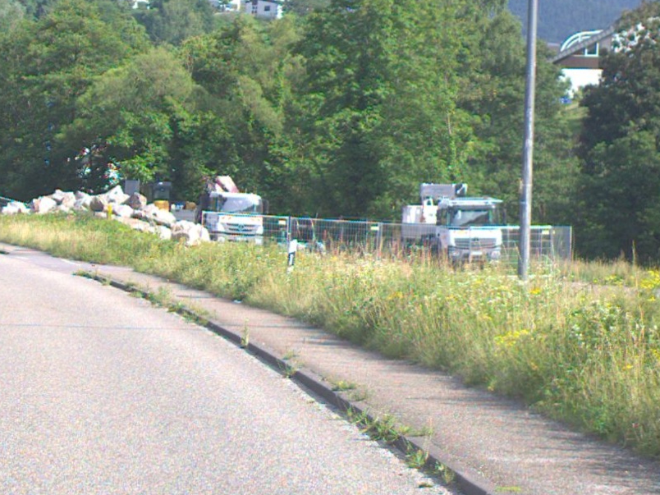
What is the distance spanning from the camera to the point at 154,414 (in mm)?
22253

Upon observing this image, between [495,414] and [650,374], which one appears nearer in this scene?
[650,374]

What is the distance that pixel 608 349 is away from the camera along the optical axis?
70.2ft

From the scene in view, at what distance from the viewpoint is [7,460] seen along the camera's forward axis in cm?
1789

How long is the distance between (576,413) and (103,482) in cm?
533

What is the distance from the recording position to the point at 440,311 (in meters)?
30.2

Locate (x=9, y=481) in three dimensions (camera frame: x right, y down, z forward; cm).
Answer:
(-190, 138, 1657)

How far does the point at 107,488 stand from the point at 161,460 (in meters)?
1.96

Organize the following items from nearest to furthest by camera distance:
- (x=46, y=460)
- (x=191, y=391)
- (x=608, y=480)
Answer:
(x=608, y=480) → (x=46, y=460) → (x=191, y=391)

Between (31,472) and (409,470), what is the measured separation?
2.38 metres

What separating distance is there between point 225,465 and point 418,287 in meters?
15.5

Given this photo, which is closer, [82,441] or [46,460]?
[46,460]

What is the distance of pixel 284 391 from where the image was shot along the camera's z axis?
81.9 ft

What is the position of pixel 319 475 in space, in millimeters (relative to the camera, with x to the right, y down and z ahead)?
(-62, 1376, 17104)

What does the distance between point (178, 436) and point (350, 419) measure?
2066 millimetres

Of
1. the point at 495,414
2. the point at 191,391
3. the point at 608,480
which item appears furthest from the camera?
the point at 191,391

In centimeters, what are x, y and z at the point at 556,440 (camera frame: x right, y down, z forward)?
(151, 128, 1887)

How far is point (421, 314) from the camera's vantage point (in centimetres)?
3094

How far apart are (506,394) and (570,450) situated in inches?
205

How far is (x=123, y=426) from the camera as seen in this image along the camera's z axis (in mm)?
20788

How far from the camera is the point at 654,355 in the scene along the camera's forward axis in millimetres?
19565

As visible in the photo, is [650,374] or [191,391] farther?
[191,391]

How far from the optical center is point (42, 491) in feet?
52.2
